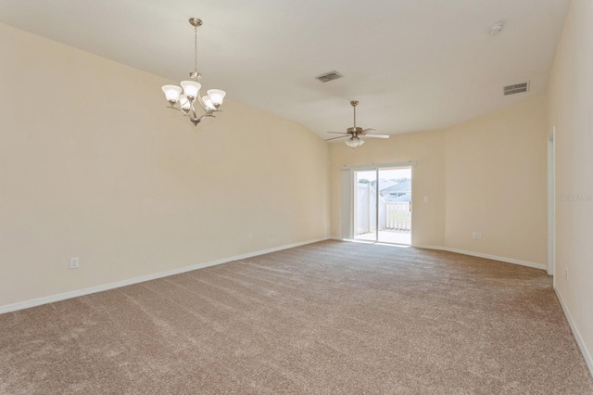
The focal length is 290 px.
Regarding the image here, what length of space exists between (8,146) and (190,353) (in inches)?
119

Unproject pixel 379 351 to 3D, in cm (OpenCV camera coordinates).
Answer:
(64, 120, 226)

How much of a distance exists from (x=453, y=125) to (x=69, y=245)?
279 inches

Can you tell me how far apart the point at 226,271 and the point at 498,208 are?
199 inches

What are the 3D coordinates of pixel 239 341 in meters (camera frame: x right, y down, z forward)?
(-0.48, 1.21, 2.44)

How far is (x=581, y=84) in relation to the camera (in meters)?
2.37

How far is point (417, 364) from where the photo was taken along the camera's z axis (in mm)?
2086

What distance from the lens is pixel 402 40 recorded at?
3291 millimetres

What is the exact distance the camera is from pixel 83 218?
367 cm

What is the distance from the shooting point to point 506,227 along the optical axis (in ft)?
17.5

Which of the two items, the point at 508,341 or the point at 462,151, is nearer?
the point at 508,341

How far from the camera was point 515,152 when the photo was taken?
5.16m

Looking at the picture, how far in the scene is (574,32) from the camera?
8.54 feet

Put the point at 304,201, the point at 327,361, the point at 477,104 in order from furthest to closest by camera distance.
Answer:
the point at 304,201
the point at 477,104
the point at 327,361

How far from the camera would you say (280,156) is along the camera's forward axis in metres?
6.59

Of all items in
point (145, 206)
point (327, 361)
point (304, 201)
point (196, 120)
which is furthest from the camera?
point (304, 201)

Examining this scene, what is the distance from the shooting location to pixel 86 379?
1.93m

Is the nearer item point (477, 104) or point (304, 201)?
point (477, 104)

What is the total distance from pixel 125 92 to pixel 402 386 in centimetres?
459

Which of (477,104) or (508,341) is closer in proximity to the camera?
(508,341)

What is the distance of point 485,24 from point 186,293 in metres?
4.49

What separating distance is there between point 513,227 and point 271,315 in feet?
15.6

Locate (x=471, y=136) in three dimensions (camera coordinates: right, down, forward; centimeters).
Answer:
(355, -124, 593)
